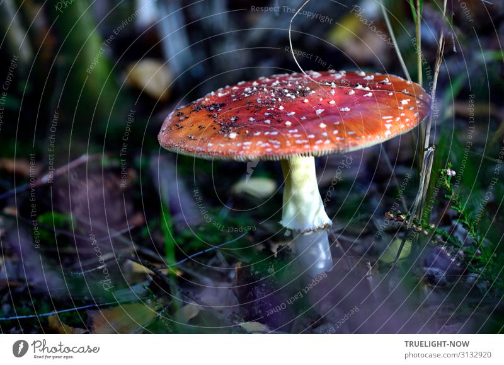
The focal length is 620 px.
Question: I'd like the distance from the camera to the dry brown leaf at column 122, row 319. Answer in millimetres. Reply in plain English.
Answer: About 320 mm from the camera.

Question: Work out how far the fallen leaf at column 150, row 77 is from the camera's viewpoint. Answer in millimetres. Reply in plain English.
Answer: The camera is 511 mm from the fallen leaf at column 150, row 77.

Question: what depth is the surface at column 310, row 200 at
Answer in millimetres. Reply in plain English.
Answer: Roughly 339 mm.

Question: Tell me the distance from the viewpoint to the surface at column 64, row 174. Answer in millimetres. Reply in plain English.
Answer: Roughly 438 mm from the viewpoint.

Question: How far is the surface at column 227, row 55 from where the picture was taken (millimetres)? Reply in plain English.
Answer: Estimated at 485 mm.

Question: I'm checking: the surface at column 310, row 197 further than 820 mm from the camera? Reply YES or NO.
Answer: NO

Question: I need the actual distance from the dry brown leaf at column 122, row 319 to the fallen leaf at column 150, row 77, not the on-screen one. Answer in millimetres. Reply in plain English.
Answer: I'd say 248 mm.

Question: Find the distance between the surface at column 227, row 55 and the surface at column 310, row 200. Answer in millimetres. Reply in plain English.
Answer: ~189 mm

